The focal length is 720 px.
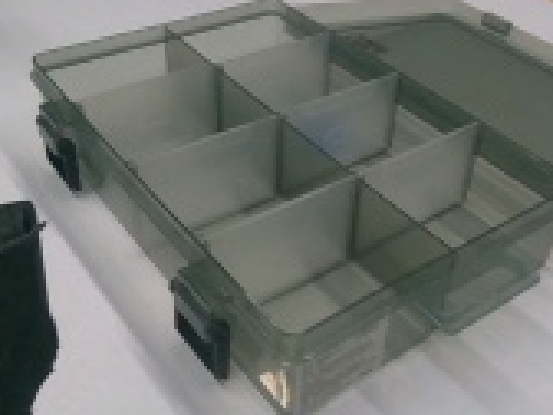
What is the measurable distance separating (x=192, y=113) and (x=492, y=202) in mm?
135

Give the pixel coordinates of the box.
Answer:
(294, 192)

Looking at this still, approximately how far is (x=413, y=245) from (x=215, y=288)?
69mm

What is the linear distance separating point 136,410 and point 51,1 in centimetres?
32.3

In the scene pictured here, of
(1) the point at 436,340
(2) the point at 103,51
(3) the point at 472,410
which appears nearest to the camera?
(3) the point at 472,410

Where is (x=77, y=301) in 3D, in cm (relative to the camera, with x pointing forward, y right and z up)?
(26.3, -7.0, -3.3)

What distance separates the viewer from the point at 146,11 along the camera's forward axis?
0.458 m

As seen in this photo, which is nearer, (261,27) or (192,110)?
(192,110)

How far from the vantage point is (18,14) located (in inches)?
17.68

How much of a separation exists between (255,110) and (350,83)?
0.070 meters

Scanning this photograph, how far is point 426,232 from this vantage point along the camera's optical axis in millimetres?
230

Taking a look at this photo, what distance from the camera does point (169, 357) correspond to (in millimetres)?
244

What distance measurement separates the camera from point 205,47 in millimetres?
361

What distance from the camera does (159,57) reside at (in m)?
0.349

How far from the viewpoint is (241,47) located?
1.225 feet

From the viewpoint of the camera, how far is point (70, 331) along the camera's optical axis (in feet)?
0.826

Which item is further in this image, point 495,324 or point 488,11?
point 488,11

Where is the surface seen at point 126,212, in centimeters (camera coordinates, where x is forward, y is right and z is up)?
(27.8, -5.6, -0.2)
